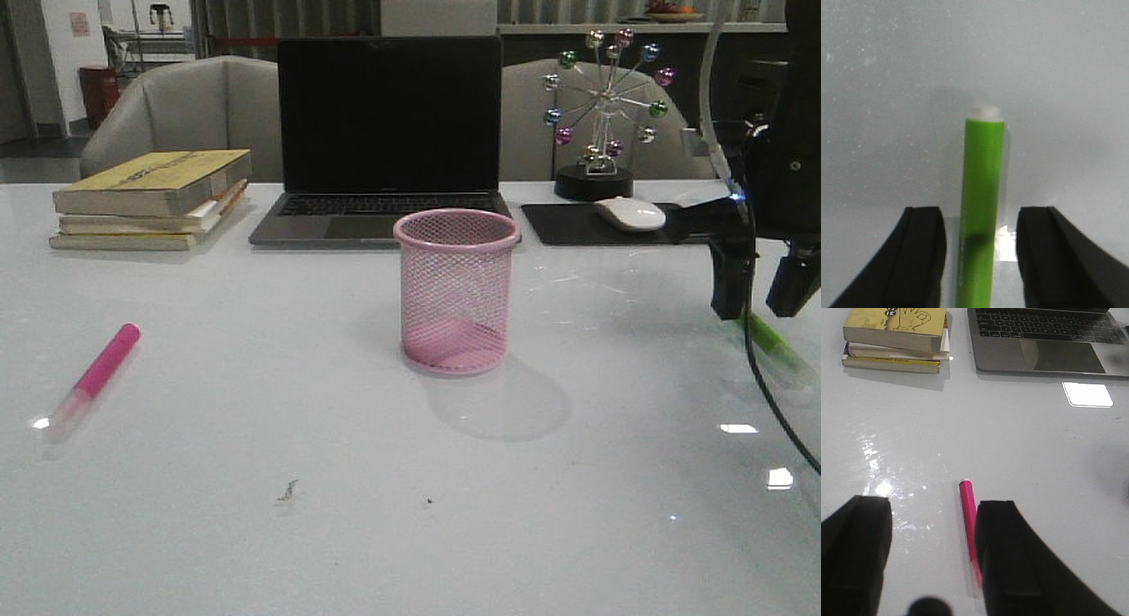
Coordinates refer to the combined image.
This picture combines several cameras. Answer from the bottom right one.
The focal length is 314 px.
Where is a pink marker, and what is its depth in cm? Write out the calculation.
Pixel: (968, 523)
Edge pixels: (965, 480), (980, 588)
Size in pixels = sqrt((980 - 965)^2 + (588 - 480)^2) = 109 px
True size: about 11.7 cm
Depth = focal length * true size / size in pixels = 314 * 11.7 / 109 = 33.7 cm
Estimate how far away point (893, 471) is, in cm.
39.0
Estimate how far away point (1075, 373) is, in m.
0.53
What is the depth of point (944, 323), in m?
0.53
